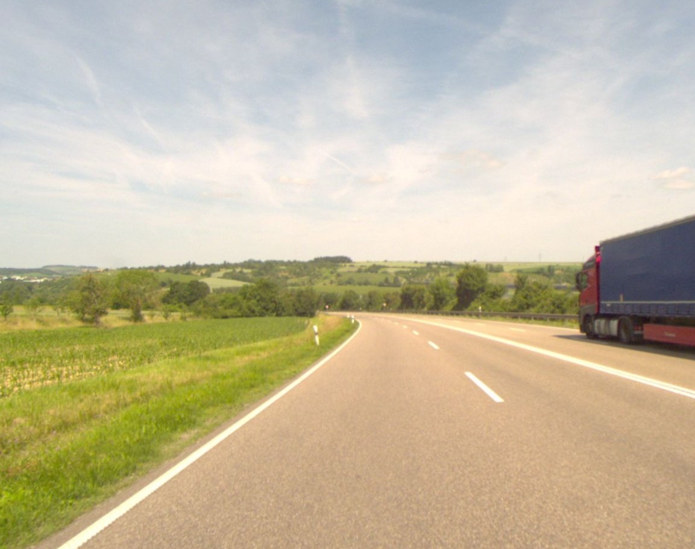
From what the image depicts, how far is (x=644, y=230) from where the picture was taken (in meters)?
18.0

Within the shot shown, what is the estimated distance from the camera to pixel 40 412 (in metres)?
9.33

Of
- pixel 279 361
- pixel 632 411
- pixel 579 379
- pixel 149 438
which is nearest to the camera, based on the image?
pixel 149 438

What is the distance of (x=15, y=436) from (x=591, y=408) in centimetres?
839

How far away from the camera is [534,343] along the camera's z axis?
22500 millimetres

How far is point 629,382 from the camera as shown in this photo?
419 inches

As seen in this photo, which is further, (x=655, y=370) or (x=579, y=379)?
(x=655, y=370)

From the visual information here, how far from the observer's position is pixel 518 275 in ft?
194

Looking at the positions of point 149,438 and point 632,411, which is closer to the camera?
point 149,438

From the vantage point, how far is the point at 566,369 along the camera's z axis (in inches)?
514

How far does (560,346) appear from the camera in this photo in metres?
20.5

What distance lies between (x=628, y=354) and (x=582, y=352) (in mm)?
1519

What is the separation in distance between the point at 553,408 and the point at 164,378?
31.7ft

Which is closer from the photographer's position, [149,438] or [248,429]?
[149,438]

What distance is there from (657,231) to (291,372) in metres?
12.3

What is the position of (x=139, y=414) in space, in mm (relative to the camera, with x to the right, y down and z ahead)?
(-3558, 2445, 9640)

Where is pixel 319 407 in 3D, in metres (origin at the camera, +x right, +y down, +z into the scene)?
(-0.45, 2.32, 9.39)

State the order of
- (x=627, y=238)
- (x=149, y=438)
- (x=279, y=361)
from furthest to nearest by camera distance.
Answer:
1. (x=627, y=238)
2. (x=279, y=361)
3. (x=149, y=438)

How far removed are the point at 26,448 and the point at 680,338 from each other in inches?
640

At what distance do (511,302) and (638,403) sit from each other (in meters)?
53.3

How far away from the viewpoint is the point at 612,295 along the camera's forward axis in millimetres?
20572

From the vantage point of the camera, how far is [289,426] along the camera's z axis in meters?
7.91

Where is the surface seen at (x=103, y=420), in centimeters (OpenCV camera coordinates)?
(-400, 245, 929)
